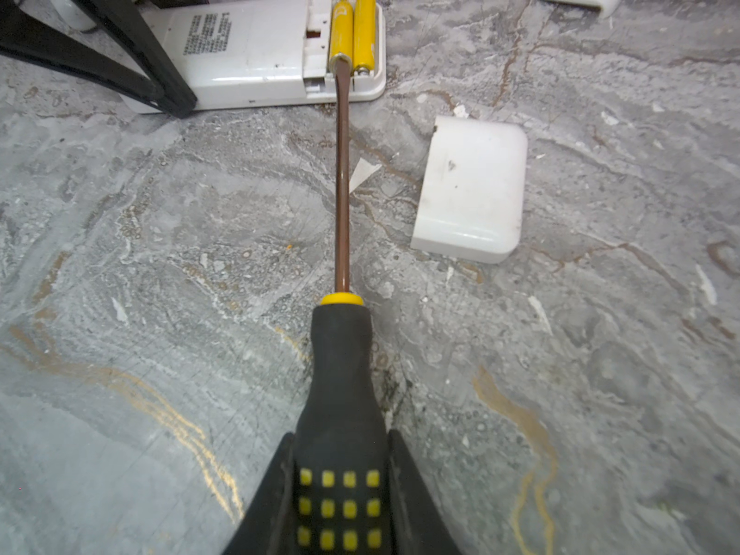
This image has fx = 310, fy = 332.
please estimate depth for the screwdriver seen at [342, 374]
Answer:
8.6 centimeters
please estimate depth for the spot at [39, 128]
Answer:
14.5 centimeters
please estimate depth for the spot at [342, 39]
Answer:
13.1 centimeters
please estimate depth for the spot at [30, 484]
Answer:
9.7 centimeters
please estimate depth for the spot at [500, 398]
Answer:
10.6 centimeters
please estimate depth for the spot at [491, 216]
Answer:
11.3 centimeters
